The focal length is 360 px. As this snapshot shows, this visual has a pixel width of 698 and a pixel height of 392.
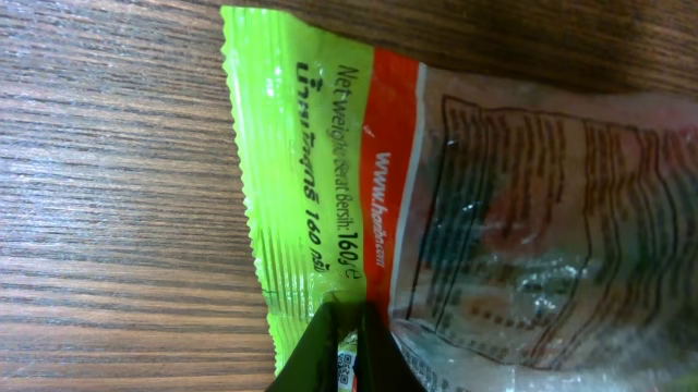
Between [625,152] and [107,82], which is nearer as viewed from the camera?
[107,82]

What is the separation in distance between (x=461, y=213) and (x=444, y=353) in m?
0.045

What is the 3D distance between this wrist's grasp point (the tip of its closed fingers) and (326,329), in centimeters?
1.9

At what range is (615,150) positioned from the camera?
0.084m

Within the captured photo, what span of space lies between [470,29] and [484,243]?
49mm

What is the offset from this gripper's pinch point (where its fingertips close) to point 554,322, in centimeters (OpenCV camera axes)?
(5.9, 0.2, 0.4)

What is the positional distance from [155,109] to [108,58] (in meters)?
0.011

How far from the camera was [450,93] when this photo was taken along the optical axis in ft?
0.244

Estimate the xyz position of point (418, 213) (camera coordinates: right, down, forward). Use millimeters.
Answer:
(16, 4, 83)

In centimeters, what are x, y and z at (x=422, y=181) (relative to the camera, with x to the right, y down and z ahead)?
(1.6, -0.4, 8.0)

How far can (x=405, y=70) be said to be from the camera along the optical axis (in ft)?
0.232

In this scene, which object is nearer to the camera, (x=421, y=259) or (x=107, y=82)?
(x=107, y=82)

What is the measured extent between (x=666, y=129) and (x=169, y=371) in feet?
0.491

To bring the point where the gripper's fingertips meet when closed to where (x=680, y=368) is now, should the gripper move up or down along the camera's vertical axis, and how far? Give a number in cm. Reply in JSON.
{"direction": "down", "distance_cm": 2.0}

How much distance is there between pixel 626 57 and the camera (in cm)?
7.9

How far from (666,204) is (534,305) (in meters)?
0.042

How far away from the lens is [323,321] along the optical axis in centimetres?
8.0

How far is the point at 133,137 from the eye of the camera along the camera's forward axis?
6.9 centimetres

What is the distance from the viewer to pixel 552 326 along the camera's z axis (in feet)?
0.328

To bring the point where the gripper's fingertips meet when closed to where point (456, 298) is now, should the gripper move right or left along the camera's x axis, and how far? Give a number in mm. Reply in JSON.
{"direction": "right", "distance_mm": 29}

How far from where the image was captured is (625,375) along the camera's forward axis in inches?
4.41

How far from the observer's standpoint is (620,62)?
7.9cm

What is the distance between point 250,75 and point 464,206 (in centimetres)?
5.4

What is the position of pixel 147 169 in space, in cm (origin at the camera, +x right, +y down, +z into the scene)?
(-4.2, -0.6, 7.2)
